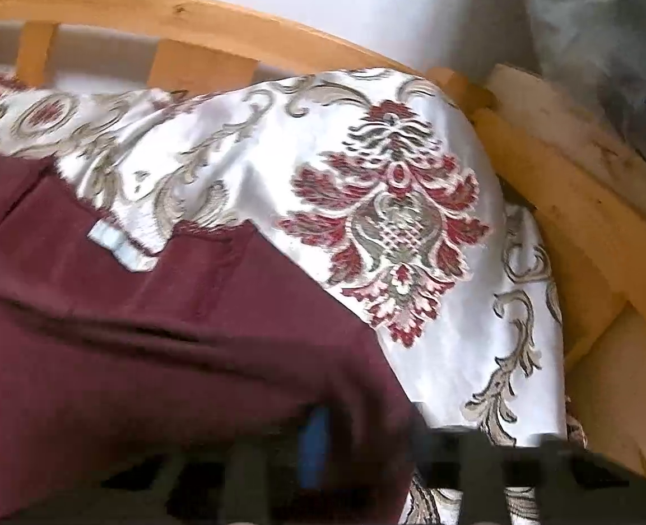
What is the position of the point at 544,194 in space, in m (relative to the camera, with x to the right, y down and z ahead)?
(0.192, -0.065, 0.325)

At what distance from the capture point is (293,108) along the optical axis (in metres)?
0.346

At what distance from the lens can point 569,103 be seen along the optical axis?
33.3 cm

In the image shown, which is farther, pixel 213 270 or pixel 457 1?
pixel 457 1

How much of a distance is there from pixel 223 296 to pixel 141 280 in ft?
0.170

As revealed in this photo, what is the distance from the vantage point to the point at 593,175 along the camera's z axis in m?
0.285

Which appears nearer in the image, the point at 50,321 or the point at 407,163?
the point at 50,321

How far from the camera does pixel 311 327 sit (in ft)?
0.728

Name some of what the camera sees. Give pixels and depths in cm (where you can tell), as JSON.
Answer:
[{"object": "white label", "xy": [119, 249], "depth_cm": 23.8}, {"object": "garment", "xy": [79, 344]}, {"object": "bedspread", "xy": [399, 203], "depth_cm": 29.3}]

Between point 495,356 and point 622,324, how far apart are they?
0.104 m

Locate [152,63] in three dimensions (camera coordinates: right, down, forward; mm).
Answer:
(-206, -240, 423)

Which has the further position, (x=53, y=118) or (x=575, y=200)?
(x=53, y=118)

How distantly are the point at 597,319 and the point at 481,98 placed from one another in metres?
0.315

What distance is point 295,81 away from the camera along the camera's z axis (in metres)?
0.374

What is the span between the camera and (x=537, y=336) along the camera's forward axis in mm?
250

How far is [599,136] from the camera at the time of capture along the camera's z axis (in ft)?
1.001

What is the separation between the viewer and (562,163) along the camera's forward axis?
312 millimetres

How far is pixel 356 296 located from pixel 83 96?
1.244 feet
